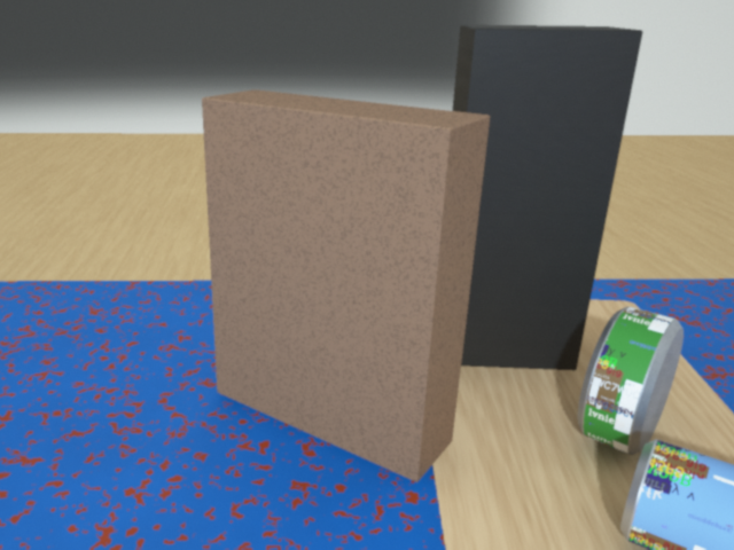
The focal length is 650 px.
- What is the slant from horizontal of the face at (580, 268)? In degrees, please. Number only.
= 90
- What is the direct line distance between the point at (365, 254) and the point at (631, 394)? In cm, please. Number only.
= 16.7
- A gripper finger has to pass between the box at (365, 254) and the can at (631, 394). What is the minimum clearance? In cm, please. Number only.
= 6.9
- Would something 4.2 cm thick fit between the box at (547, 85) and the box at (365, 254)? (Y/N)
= Y
